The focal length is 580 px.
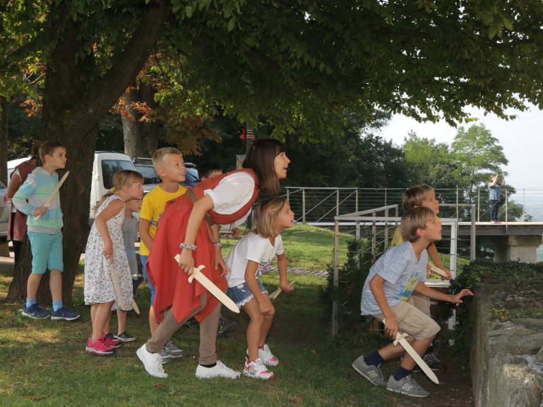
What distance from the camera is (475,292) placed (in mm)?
5145

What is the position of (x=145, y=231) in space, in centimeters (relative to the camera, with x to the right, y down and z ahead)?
(-110, 25, 507)

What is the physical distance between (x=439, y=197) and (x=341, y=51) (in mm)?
29930

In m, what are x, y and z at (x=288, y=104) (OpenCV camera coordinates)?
(0.28, -1.68, 9.82)

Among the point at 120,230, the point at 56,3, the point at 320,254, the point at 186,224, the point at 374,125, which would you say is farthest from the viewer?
the point at 374,125

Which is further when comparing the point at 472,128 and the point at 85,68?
the point at 472,128

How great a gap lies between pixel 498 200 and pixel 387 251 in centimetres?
2116

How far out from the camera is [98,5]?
22.1ft

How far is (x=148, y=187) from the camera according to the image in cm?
1535

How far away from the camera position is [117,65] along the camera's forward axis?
6.59 meters

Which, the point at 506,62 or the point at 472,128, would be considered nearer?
the point at 506,62

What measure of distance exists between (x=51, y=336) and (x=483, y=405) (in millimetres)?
3799

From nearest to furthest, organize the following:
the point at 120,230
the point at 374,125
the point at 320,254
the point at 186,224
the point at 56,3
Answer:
the point at 186,224, the point at 120,230, the point at 56,3, the point at 320,254, the point at 374,125

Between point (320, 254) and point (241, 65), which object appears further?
point (320, 254)

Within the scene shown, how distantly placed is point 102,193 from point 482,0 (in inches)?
426

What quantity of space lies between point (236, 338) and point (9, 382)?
2.47 meters

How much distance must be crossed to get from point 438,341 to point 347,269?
1299 mm

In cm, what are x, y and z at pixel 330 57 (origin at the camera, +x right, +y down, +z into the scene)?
(81, -200, 798)

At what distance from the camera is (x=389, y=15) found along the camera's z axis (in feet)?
24.1

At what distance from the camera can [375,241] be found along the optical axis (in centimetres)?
717

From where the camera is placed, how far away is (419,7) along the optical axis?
23.6ft

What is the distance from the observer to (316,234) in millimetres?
19359

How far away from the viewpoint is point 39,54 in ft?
22.4
